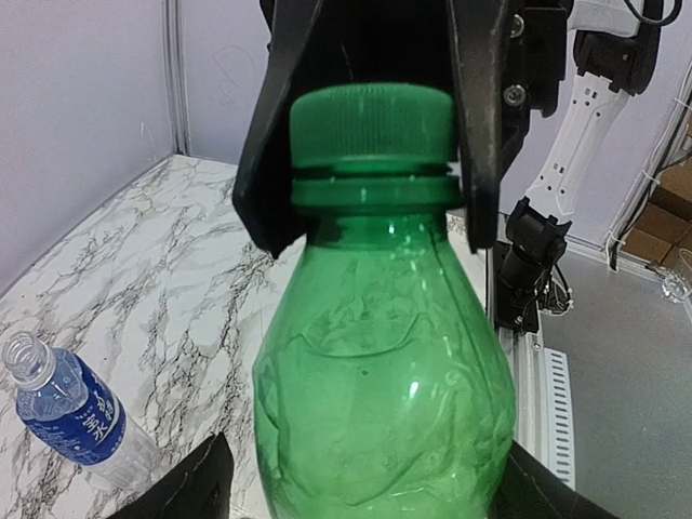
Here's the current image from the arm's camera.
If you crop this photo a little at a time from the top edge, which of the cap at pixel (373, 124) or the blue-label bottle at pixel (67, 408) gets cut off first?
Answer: The cap.
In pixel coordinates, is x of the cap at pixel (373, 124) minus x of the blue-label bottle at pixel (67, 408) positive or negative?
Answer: Positive.
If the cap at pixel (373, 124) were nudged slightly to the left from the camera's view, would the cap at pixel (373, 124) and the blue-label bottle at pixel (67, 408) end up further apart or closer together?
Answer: Closer together.
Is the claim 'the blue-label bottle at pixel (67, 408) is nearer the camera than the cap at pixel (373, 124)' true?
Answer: No.
